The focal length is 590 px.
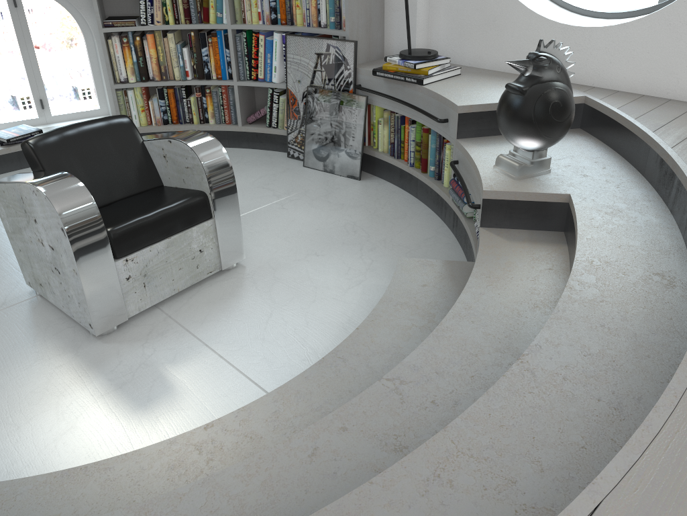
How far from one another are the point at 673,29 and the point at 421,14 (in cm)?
148

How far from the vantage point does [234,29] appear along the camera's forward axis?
166 inches

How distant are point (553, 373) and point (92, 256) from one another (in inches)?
69.1

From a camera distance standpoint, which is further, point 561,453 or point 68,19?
point 68,19

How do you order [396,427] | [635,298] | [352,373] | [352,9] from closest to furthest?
[396,427] < [635,298] < [352,373] < [352,9]

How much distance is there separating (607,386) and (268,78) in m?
3.42

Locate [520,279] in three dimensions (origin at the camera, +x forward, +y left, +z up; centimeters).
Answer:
(218, -65, -15)

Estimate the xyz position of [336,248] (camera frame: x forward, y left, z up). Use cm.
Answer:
(314, 4, -4)

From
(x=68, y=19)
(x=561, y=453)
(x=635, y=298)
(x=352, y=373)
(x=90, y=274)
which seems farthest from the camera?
(x=68, y=19)

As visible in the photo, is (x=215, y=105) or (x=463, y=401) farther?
(x=215, y=105)

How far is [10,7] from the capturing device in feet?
14.0

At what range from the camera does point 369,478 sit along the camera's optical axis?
4.67 feet

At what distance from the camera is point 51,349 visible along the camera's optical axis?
8.03 feet

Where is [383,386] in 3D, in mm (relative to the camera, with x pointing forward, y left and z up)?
(1700, -114, -418)

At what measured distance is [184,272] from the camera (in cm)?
273

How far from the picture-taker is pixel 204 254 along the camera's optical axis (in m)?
2.79

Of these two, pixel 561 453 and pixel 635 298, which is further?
pixel 635 298

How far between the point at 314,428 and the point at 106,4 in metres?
3.94

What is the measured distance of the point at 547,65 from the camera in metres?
2.39

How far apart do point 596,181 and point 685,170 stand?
41 cm

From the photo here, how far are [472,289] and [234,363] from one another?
966 mm

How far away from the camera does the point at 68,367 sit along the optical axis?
7.69ft

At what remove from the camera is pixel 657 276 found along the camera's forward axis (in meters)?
1.86
